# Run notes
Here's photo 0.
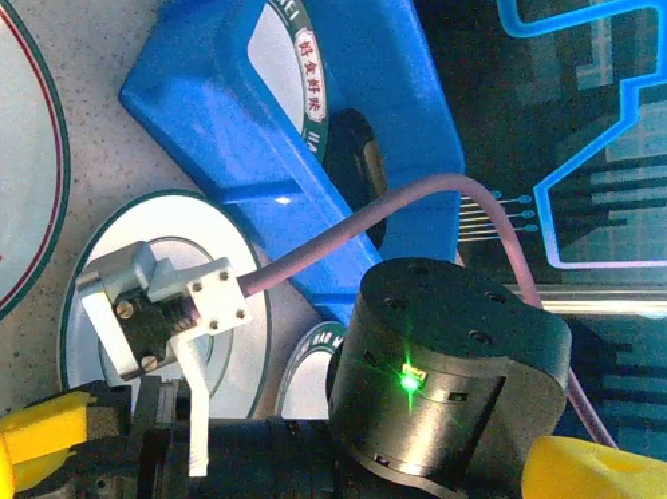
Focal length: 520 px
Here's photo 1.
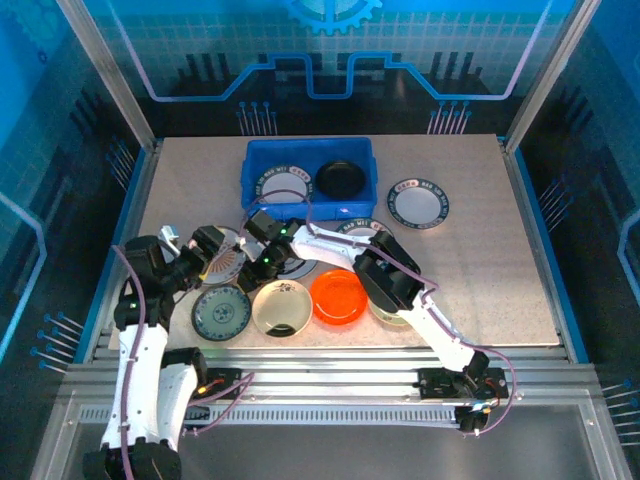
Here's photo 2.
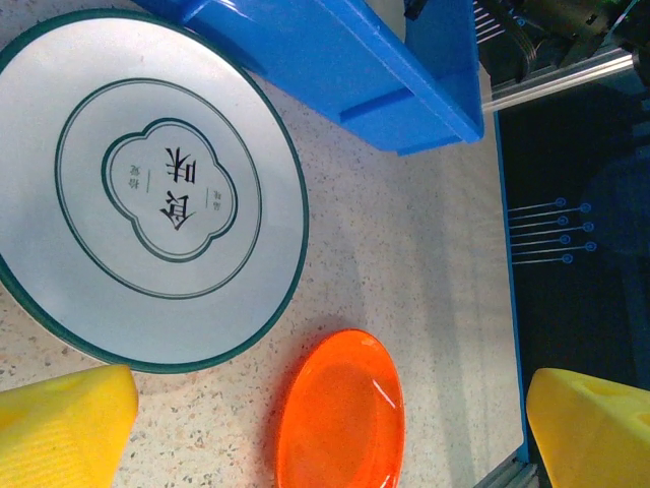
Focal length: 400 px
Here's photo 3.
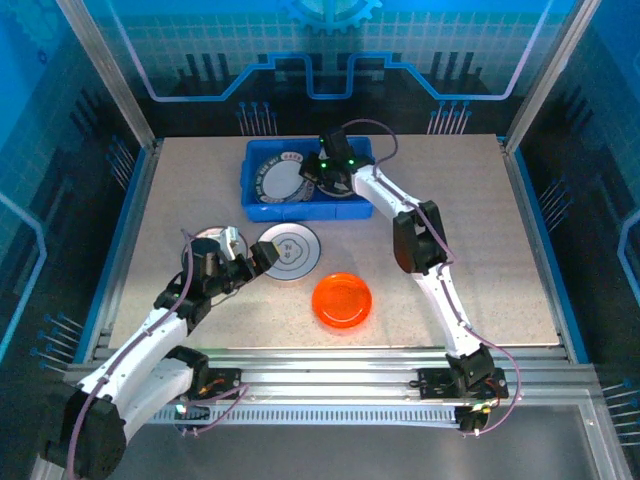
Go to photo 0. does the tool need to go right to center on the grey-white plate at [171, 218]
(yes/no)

no

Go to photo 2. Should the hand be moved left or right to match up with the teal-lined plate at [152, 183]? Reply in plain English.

With the gripper as reference, the teal-lined plate at [152, 183] sits to the left.

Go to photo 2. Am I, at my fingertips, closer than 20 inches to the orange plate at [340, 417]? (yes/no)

yes

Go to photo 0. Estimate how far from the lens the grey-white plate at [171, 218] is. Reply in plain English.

The range from the camera to the grey-white plate at [171, 218] is 12.6 inches.

